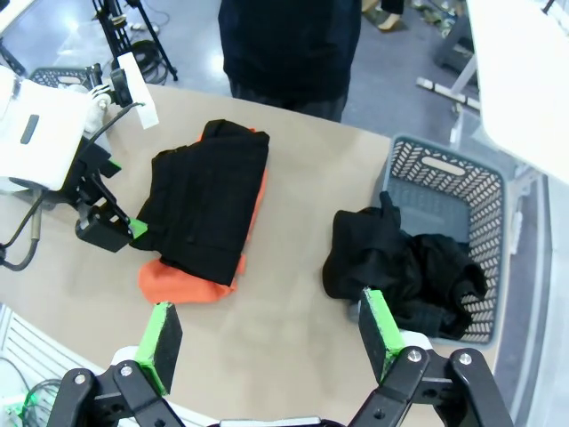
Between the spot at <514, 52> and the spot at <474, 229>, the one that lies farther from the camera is the spot at <514, 52>.
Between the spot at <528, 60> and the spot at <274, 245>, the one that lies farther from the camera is the spot at <528, 60>.
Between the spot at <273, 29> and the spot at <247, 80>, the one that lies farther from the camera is the spot at <247, 80>.
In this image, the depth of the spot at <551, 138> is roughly 0.677 m.
